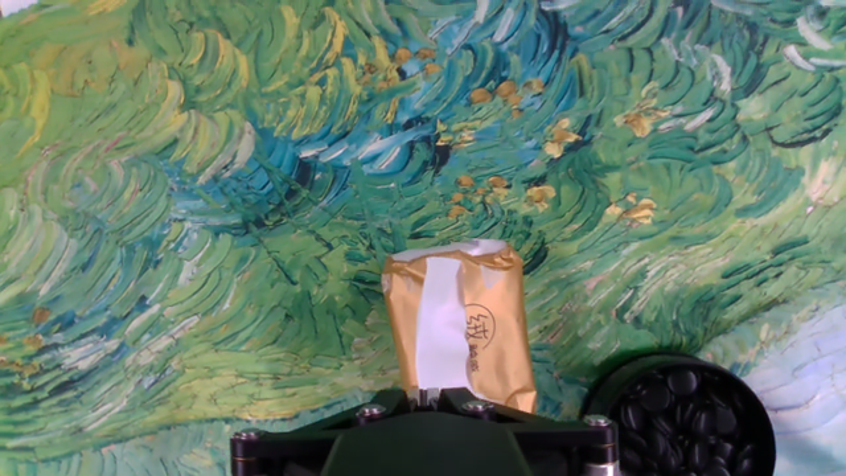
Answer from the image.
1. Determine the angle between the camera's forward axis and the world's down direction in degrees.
2
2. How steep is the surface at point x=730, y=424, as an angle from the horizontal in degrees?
3
